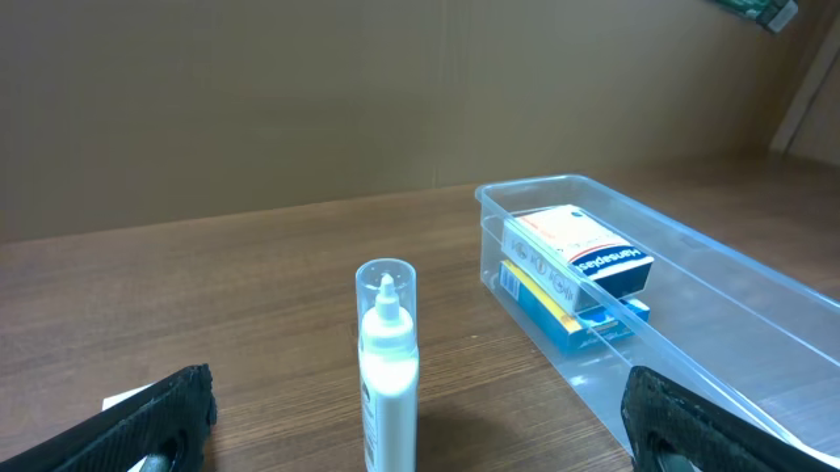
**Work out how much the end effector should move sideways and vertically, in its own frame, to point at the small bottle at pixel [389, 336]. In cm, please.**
1.3 cm to the left; 4.9 cm down

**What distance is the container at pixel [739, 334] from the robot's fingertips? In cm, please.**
32.4 cm

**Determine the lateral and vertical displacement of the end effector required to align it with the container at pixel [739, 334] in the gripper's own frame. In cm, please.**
23.7 cm to the right; 13.1 cm down

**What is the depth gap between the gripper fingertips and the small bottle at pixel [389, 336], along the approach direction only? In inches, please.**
3.1 in

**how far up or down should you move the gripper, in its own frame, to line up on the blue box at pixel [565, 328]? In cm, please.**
12.5 cm down

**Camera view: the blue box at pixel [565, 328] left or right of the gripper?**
right

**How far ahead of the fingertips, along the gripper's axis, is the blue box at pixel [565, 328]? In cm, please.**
18.0 cm

